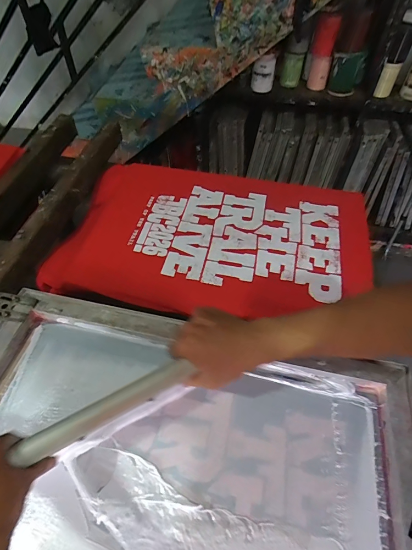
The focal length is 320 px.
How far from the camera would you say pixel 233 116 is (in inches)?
60.12

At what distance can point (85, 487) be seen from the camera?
0.426 m

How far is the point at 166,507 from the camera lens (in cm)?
41.4

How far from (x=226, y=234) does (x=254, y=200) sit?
0.433 ft

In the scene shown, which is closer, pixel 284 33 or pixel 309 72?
pixel 284 33

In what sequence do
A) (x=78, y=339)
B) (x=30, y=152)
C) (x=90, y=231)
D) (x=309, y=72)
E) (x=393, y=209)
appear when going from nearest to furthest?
(x=78, y=339), (x=90, y=231), (x=30, y=152), (x=309, y=72), (x=393, y=209)

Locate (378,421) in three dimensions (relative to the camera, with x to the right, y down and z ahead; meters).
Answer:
(0.258, 0.219, 0.477)

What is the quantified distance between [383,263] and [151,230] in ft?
5.215

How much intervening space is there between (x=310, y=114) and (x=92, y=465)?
1.520m

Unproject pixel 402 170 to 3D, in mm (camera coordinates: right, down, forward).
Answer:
(974, -519, 1587)

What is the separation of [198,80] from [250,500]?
1.375 meters

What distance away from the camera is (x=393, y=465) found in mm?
425

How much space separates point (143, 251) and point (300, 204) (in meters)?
0.381

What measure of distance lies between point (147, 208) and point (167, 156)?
118.6cm

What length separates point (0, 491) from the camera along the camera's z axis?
297mm

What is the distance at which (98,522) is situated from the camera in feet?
1.333

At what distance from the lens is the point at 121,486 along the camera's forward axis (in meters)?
0.428

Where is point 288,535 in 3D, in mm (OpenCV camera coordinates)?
(102, 324, 397)

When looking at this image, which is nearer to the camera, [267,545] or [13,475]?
[13,475]

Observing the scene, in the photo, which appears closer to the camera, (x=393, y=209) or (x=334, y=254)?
(x=334, y=254)

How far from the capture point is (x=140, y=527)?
401mm

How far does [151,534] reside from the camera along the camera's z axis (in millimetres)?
398

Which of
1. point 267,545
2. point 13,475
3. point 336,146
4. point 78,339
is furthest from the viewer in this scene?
point 336,146
